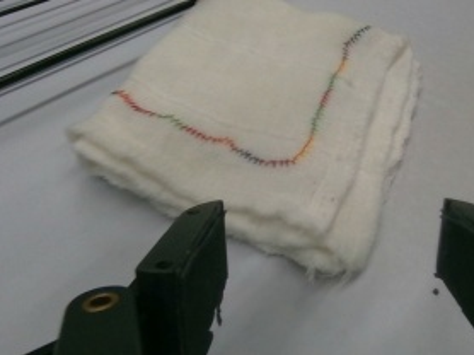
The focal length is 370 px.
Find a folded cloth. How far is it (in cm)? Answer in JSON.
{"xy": [256, 135], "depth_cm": 16.8}
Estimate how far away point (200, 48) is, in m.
0.191
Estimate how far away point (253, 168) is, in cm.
15.9
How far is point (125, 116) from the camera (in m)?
0.162
